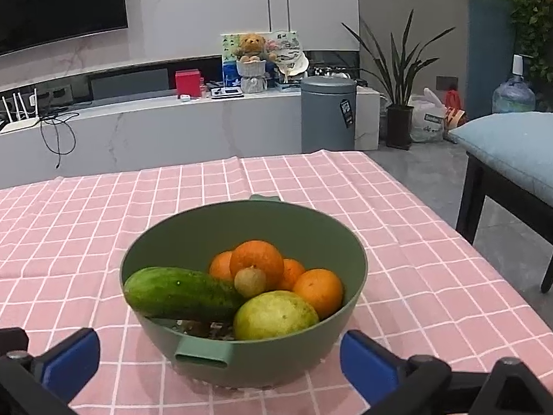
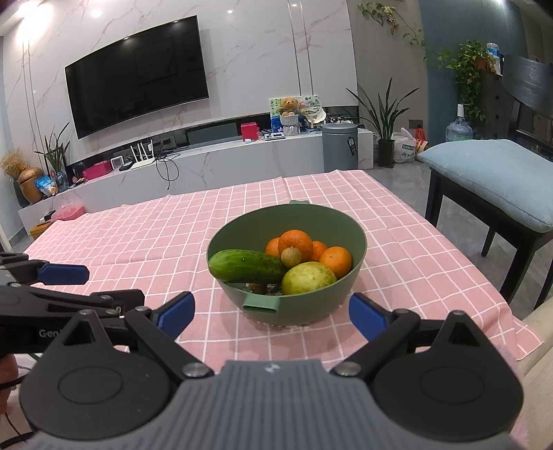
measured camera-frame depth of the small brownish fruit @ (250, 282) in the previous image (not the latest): 31 centimeters.
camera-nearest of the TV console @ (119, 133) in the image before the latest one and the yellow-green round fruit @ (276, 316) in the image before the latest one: The yellow-green round fruit.
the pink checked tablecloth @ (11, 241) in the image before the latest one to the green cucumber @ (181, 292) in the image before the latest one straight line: 40 centimeters.
